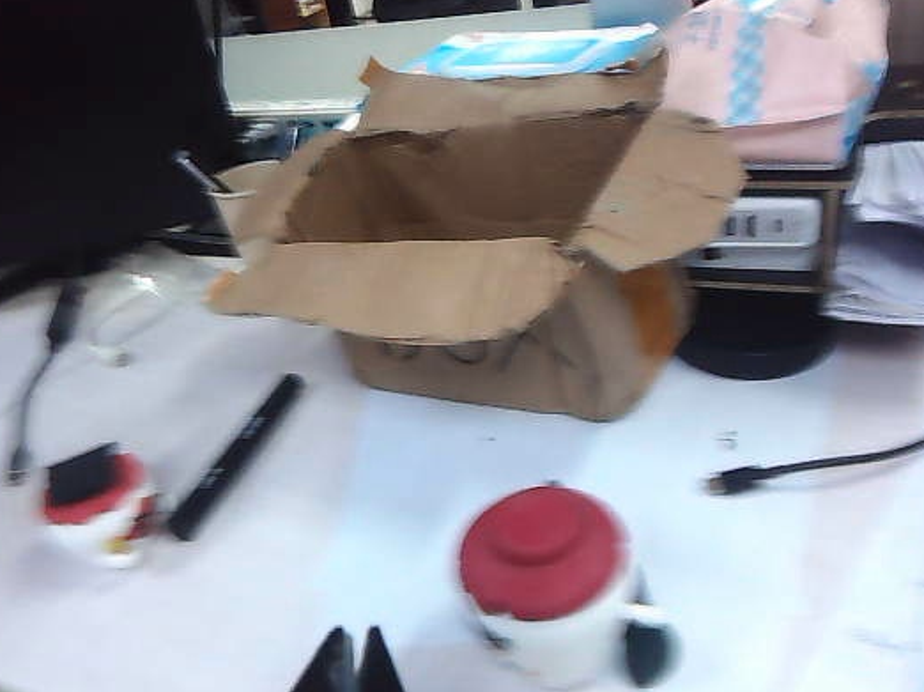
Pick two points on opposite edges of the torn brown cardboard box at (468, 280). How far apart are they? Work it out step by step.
Physical size ≈ 19.8 cm
Edge pixels: (452, 399), (497, 80)
Size in pixels = √((497 − 452)² + (399 − 80)²) = 322 px
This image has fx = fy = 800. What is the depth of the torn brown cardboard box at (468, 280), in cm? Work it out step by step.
Distance from the camera = focal length × physical size ÷ size in pixels = 800 × 19.8 ÷ 322 = 49.2 cm
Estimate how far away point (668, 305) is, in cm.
46.7
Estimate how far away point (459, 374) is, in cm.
48.8
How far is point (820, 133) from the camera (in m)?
0.424
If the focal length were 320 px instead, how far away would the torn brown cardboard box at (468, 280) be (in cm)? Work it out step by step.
Distance from the camera = focal length × physical size ÷ size in pixels = 320 × 19.8 ÷ 322 = 19.7 cm
